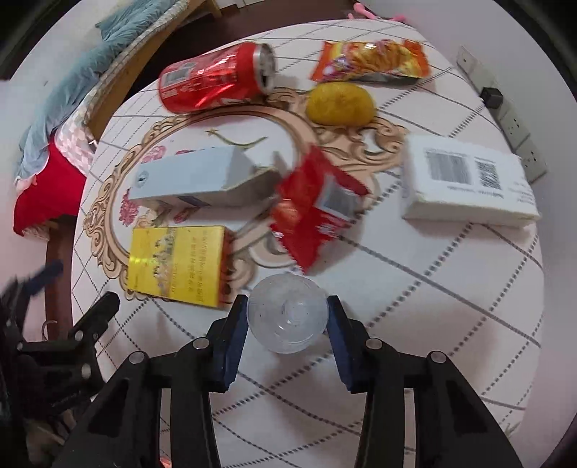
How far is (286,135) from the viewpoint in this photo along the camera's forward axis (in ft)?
0.541

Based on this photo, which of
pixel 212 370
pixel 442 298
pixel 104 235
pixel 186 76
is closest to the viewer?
pixel 212 370

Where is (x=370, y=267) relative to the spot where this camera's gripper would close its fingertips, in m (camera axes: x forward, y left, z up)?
(0.003, -0.051, 0.022)

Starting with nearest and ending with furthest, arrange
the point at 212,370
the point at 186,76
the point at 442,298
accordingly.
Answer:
the point at 212,370, the point at 442,298, the point at 186,76

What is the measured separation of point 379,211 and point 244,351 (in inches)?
5.17

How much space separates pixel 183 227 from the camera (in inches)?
6.14

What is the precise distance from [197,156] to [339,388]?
0.602 ft

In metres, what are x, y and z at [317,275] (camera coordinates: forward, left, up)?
(0.139, -0.020, -0.020)

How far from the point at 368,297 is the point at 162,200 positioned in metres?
0.163

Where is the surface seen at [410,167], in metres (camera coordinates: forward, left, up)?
(0.106, -0.070, 0.043)

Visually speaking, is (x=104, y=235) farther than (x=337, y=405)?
Yes

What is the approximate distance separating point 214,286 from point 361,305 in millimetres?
95

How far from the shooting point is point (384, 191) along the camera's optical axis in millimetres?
138

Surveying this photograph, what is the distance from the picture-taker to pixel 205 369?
0.220 ft

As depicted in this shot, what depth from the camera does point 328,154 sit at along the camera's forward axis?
15.3 centimetres

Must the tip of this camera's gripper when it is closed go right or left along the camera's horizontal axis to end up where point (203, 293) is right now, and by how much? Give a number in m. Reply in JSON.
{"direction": "left", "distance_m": 0.058}

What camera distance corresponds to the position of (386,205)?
0.446 feet

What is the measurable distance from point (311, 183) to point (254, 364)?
12.1 cm

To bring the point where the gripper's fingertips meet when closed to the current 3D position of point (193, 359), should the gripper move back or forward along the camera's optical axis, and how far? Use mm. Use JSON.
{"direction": "back", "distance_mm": 62}

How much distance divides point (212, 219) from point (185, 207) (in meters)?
0.031

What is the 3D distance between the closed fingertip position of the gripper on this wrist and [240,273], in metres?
0.042

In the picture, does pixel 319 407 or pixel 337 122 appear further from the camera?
pixel 337 122

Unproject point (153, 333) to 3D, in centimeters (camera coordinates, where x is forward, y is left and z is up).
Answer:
(16.0, 11.7, -7.9)

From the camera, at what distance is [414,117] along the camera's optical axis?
14.1 cm

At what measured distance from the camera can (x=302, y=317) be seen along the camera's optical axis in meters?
0.122

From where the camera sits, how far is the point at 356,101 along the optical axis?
133mm
